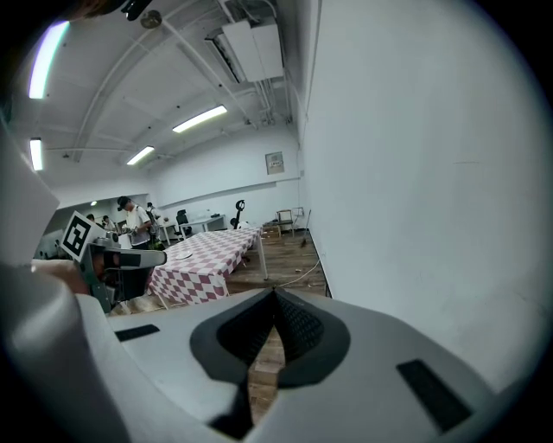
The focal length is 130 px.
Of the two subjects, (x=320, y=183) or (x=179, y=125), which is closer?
(x=320, y=183)

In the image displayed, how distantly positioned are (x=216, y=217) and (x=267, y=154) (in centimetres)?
220.6

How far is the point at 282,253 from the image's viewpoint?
2.431 m

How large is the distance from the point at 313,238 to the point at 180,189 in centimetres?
435.7

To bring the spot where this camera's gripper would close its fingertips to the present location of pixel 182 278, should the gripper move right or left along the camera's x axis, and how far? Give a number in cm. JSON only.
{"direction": "left", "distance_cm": 64.7}

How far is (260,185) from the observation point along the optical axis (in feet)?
11.278

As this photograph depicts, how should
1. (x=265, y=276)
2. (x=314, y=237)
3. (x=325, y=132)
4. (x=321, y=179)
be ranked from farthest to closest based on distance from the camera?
(x=314, y=237)
(x=265, y=276)
(x=321, y=179)
(x=325, y=132)

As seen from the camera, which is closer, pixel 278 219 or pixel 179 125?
pixel 179 125

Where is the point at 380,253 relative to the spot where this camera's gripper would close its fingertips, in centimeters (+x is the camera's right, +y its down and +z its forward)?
(41.3, 5.4, 31.4)

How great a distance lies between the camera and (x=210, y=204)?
149.15 inches

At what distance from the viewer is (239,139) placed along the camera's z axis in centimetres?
315.8

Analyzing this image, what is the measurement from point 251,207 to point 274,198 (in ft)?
2.321

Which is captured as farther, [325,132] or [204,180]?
[204,180]

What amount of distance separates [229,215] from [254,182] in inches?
49.12

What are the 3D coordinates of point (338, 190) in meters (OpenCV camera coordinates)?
(0.449, -0.248, 0.869)

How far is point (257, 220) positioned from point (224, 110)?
272.1 cm

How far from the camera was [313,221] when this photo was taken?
2383 millimetres

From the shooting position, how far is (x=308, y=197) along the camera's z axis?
2.785 m

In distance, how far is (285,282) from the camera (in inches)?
64.46

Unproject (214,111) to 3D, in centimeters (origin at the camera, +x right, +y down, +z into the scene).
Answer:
(-110.0, -206.6, 179.0)

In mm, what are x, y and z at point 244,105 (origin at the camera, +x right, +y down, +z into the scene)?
(-689, -2614, 2232)

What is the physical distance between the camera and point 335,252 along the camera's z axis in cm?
106.7

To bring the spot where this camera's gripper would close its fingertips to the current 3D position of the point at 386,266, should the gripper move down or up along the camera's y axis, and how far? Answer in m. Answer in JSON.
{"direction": "down", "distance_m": 0.098}

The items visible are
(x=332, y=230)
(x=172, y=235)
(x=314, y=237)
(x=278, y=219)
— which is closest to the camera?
(x=332, y=230)

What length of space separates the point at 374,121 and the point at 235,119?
3.539 m

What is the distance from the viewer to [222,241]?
1.264m

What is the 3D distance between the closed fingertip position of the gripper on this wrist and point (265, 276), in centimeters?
175.9
